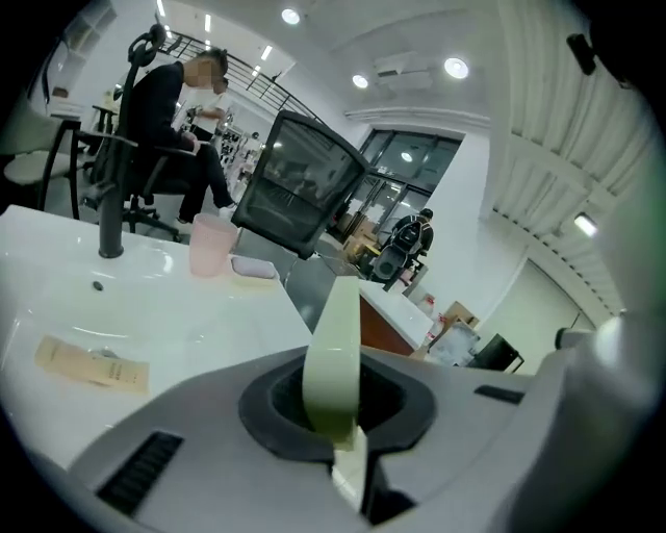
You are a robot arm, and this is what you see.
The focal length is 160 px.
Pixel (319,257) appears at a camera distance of 8.2 feet.
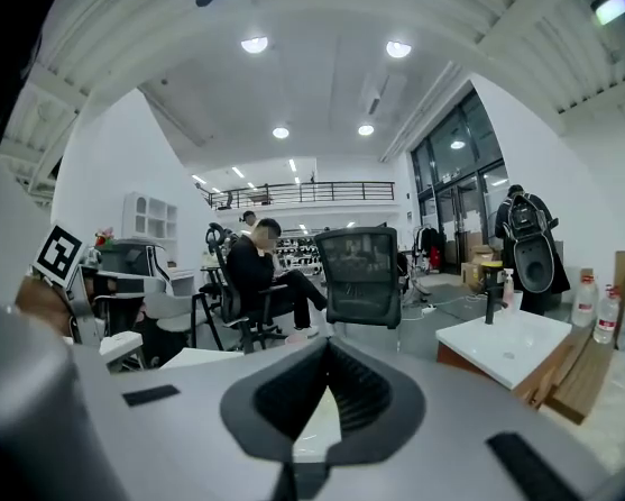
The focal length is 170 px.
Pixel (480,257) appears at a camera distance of 7.9 feet.
